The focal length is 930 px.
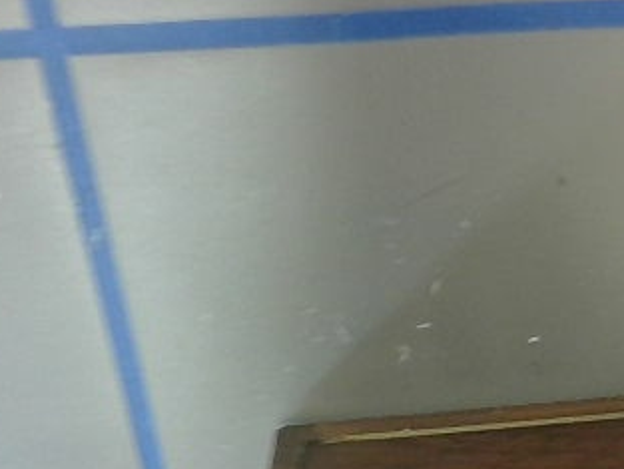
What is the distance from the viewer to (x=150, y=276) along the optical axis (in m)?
0.372

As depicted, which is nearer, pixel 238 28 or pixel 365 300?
pixel 238 28

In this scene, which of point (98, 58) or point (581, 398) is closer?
point (98, 58)

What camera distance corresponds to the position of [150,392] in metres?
0.393

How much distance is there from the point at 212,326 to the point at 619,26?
0.191 m

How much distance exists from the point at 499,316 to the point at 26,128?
0.189 meters

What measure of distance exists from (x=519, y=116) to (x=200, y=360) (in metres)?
0.161

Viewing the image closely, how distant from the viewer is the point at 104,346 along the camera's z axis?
386 millimetres

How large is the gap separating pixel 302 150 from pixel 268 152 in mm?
12

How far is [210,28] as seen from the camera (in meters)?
0.331

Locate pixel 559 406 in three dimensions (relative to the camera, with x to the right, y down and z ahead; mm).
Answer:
(104, 72, 381)

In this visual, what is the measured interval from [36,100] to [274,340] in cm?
12.4

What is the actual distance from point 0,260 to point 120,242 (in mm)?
46

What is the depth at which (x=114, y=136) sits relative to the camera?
13.75 inches

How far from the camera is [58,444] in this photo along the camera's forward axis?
40.8 cm

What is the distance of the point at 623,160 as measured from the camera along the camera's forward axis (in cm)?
33.9

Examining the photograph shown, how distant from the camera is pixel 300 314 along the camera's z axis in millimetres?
374

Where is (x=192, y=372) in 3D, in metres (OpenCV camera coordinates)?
(-0.049, 0.057, 0.388)

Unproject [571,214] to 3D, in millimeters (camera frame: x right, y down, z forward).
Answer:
(99, -8, 349)

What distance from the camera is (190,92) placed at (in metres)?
0.341

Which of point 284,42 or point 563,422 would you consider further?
point 563,422
